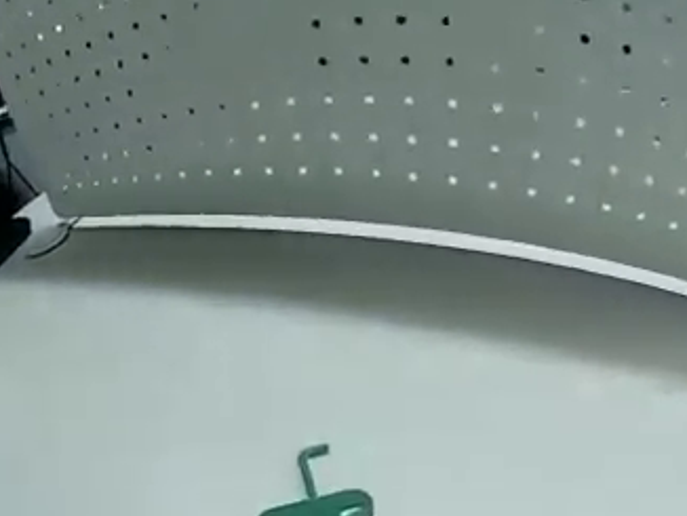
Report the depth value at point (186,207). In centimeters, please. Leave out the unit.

35.8

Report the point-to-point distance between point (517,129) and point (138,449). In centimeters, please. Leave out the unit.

27.5

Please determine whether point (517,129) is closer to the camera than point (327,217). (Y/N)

Y

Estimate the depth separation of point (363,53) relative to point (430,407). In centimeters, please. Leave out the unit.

5.2

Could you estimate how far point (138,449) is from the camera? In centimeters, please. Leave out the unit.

18.5

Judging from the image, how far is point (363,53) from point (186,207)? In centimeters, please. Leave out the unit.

19.7

